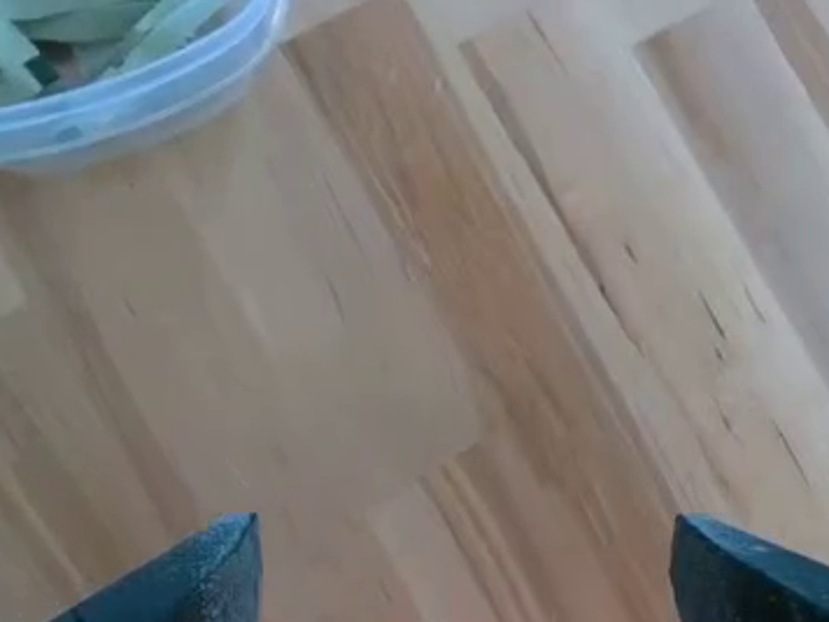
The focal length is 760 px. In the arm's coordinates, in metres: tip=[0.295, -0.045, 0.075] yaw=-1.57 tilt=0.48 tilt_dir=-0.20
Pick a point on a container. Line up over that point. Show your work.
Container: pixel (50, 133)
Going straight down, the gripper lands at: (405, 519)
Error right in the picture: about -0.077 m
Error up in the picture: about 0.078 m
Picture right, in the arm's axes = (cos(yaw), sin(yaw)) = (cos(-1.57), sin(-1.57)) = (0.001, -1.000)
Picture up, in the arm's axes = (-sin(yaw), cos(yaw)) = (1.000, 0.001)
Move = error right * picture right + error up * picture up = -0.077 * (0.001, -1.000) + 0.078 * (1.000, 0.001) = (0.078, 0.077) m
New position = tip + move = (0.295, -0.045) + (0.078, 0.077) = (0.373, 0.032) m
Length of the move = sqrt(0.078^2 + 0.077^2) = 0.110 m
Lined up already (within 0.02 m)? 0.110 >= 0.02, so no
